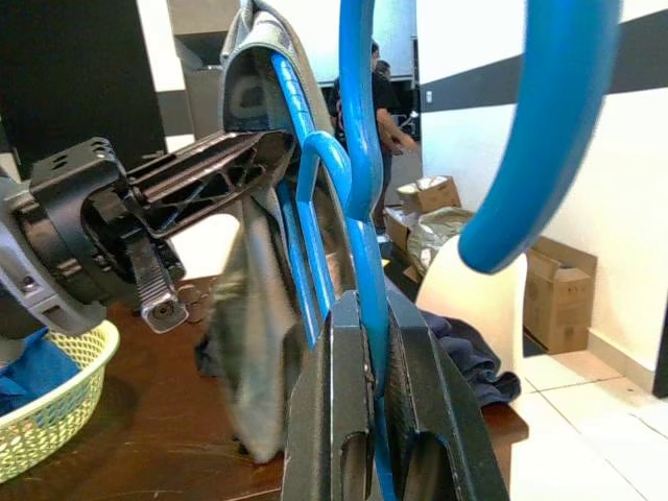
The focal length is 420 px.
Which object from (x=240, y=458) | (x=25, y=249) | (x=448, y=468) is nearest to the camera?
(x=448, y=468)

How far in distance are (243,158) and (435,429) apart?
126 millimetres

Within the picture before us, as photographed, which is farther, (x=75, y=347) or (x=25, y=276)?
(x=75, y=347)

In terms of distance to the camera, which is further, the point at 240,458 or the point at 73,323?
the point at 240,458

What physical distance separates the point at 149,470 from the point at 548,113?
53.2 cm

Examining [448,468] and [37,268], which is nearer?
[448,468]

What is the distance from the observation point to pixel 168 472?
453 mm

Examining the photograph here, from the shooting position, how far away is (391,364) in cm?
7.9

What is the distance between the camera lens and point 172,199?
0.16m

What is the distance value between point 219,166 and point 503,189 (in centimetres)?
10.9

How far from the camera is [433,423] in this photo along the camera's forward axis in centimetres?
6.5

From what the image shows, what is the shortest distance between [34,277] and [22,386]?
1.649 feet

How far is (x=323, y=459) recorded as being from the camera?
0.06m

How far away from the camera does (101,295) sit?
0.526ft

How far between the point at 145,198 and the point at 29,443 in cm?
43.6

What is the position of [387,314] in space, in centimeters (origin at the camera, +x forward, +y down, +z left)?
(8.6, 1.5, -1.1)

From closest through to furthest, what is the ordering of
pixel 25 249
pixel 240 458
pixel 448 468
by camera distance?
pixel 448 468
pixel 25 249
pixel 240 458

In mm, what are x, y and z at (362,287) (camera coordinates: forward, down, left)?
(88, 10, -6)

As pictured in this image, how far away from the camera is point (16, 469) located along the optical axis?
437 mm

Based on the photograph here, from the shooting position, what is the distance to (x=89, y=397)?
19.74 inches

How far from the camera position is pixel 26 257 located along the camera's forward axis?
0.452ft

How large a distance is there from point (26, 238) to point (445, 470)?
5.89 inches

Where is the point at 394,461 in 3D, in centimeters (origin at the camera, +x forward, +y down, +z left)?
(7.2, 3.8, -1.1)
